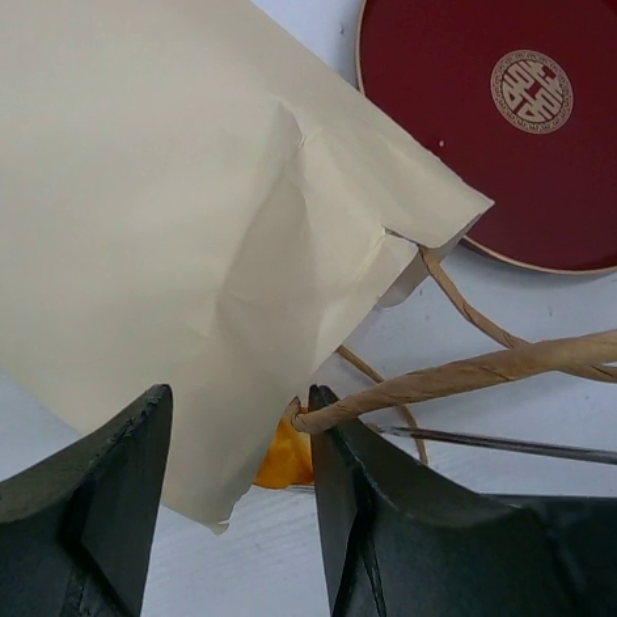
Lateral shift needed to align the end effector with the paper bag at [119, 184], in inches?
left: 2.0in
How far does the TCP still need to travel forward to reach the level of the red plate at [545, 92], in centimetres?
30.5cm
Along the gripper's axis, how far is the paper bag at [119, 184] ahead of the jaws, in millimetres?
82mm
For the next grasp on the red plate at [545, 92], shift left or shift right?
right
